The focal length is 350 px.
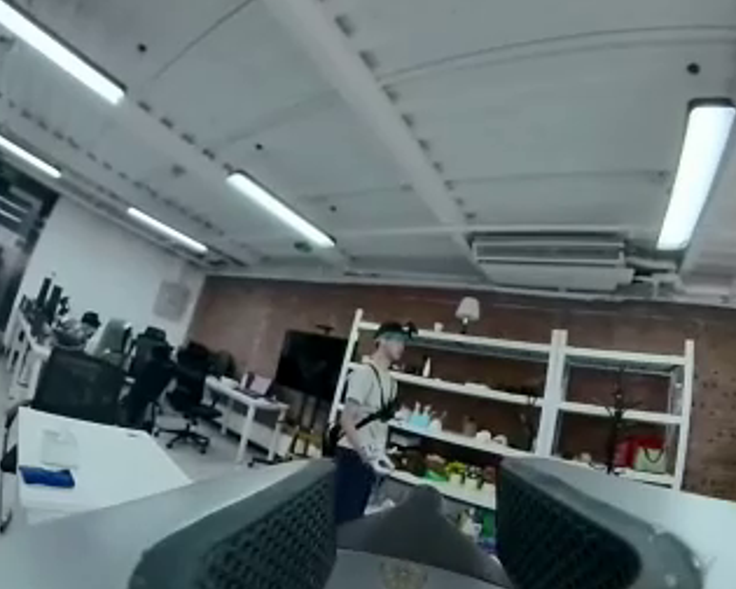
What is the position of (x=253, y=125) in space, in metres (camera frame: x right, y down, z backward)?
(-0.885, -1.276, -2.481)

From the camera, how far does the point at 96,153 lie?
3.402 metres

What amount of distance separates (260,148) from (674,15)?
9.280 feet

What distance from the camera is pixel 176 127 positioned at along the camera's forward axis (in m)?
2.712

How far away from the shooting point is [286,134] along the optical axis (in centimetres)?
250.9

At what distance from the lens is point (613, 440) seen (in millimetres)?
1871

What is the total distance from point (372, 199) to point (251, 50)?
1623mm

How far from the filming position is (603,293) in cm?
278.7

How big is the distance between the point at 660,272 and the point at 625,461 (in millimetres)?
1550

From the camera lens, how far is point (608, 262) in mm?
2337

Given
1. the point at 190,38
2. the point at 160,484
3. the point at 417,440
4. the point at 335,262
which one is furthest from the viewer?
the point at 335,262

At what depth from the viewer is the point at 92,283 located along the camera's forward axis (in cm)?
436.1

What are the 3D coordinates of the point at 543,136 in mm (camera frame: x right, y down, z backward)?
(1019, -941, -1808)

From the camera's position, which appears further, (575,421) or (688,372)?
(575,421)

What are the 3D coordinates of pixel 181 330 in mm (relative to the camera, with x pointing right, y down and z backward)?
(-2899, 559, -5181)

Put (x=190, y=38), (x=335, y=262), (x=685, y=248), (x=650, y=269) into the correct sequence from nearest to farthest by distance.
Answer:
(x=190, y=38) < (x=685, y=248) < (x=650, y=269) < (x=335, y=262)

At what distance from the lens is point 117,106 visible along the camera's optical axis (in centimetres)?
246.4

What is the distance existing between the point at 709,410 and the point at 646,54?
277.5cm

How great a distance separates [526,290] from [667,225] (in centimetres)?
172.8

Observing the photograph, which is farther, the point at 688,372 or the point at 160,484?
the point at 688,372

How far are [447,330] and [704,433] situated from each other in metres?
2.593

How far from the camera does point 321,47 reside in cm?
148.0
